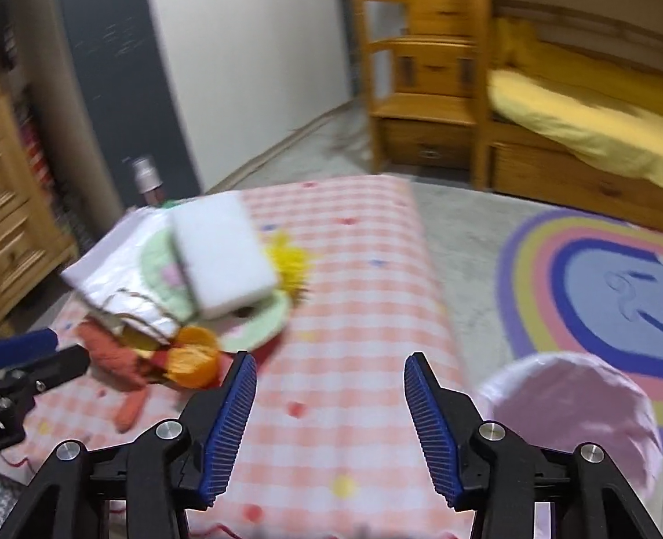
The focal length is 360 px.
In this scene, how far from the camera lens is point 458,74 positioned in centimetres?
132.6

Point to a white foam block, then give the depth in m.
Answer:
(224, 261), 0.274 m

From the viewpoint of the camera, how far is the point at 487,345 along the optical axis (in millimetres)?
742

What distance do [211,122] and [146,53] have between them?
0.446 m

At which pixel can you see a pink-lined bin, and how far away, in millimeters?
[574,412], 405 millimeters

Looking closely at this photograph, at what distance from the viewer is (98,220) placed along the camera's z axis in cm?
123.6

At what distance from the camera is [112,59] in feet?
2.855

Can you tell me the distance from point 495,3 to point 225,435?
2679 mm

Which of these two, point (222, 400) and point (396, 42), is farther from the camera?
point (396, 42)

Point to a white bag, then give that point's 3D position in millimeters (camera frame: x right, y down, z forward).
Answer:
[116,279], at (-188, 8, 272)

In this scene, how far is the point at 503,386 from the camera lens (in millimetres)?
380

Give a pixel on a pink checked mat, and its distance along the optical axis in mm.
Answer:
(354, 285), 334 mm

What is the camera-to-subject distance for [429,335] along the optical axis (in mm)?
288

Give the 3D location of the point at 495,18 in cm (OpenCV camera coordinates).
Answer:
(87.5, -134.0, 140.7)

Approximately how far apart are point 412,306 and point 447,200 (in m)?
1.039

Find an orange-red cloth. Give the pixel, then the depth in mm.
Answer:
[116,360], 250 mm

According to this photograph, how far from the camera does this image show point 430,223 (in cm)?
114.1

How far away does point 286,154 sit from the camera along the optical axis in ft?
6.002

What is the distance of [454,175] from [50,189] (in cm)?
169.0

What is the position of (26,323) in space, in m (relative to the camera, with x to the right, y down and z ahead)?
(-1.205, 0.208, 1.017)

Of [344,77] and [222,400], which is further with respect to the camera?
[344,77]

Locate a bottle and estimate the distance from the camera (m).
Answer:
(146, 178), 0.506 m

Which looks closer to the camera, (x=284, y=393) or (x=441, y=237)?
(x=284, y=393)
